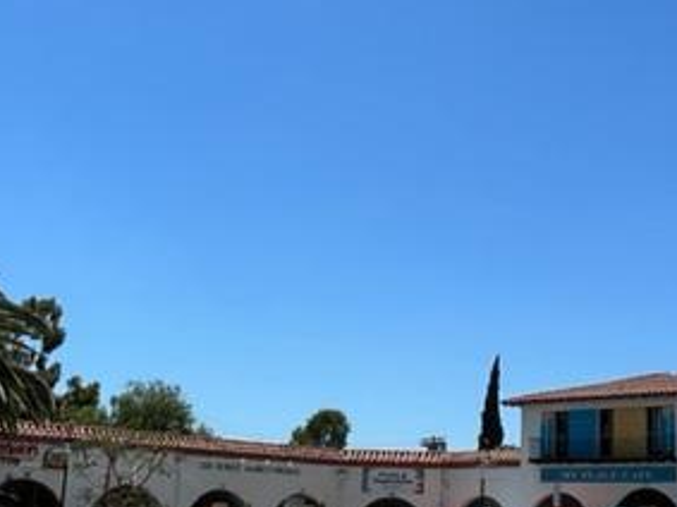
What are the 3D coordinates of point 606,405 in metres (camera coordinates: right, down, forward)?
(11.14, 6.34, 54.73)

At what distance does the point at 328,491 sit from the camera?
5596 centimetres

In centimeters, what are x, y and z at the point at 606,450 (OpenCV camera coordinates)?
(1108, 818, 5439)

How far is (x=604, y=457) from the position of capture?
54.4m

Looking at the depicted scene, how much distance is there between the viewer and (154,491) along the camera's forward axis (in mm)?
50016

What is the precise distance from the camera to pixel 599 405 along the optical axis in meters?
55.0

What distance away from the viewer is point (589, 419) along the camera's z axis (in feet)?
181

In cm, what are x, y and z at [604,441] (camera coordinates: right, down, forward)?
(1100, 780, 5453)

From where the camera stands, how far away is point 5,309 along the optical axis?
34162 millimetres

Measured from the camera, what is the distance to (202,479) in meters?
51.6

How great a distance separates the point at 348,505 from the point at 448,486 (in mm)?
4949

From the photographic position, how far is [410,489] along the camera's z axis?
57.6 metres

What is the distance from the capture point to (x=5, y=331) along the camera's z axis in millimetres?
33968
